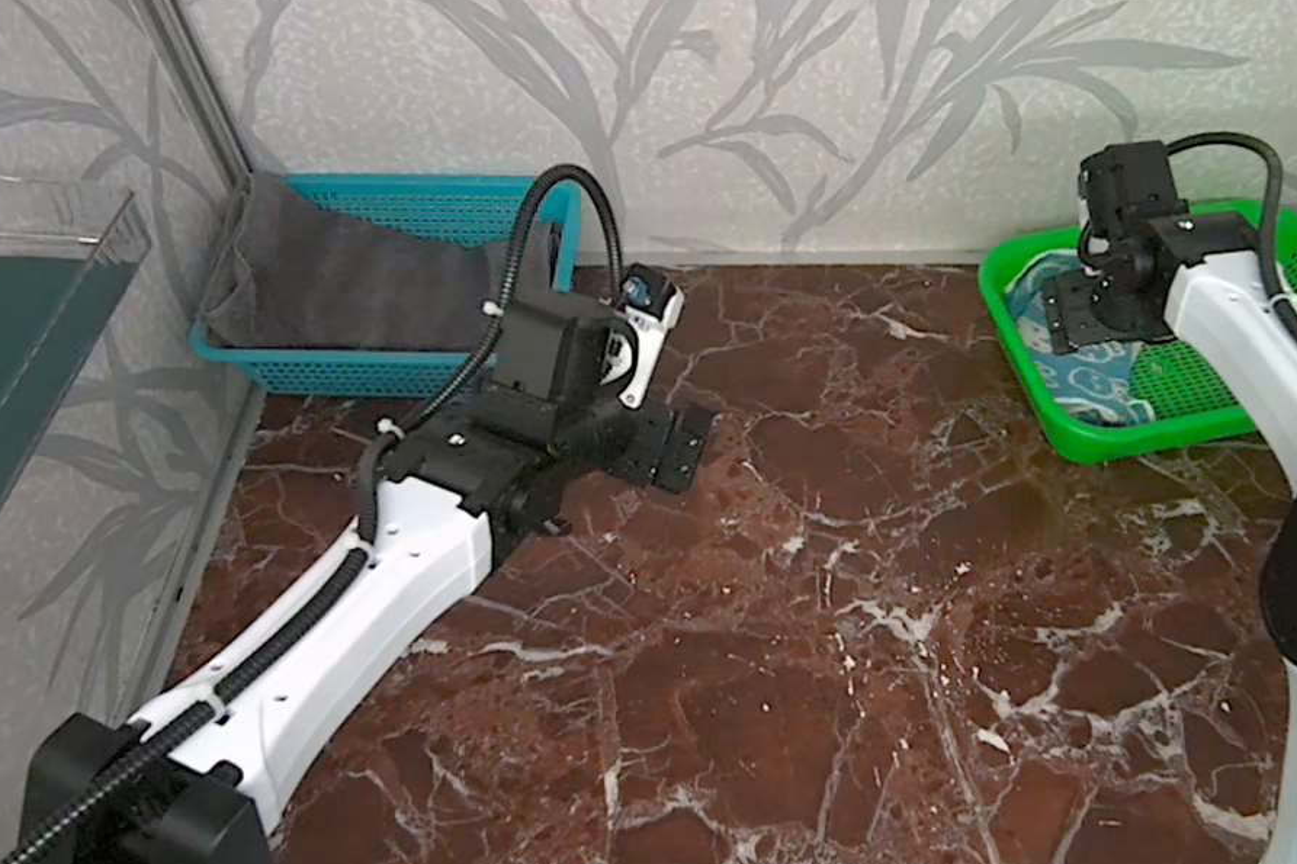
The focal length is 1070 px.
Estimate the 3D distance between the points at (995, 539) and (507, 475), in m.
0.573
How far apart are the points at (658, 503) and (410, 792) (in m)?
0.326
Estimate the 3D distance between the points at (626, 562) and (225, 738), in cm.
56.1
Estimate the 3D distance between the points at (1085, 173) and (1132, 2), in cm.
32.1
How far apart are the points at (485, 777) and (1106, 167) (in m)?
0.685
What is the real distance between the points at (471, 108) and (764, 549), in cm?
54.9
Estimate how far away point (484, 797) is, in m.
0.854
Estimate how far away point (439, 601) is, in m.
0.552
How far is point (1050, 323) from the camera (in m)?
0.927
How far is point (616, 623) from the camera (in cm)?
95.3
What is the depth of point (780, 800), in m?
0.855
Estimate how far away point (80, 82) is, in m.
0.915
